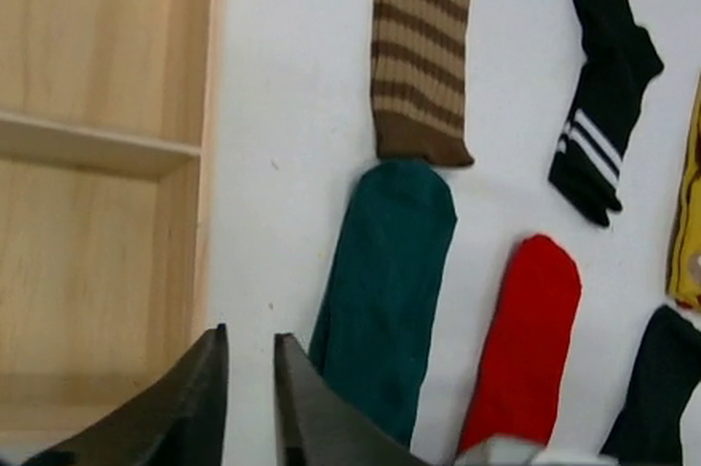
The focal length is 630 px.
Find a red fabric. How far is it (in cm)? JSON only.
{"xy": [516, 401], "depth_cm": 42.5}
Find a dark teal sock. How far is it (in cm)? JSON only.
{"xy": [374, 326], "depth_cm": 35.6}
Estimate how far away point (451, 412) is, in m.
0.40
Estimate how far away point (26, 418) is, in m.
0.23
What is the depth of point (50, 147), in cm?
25.2
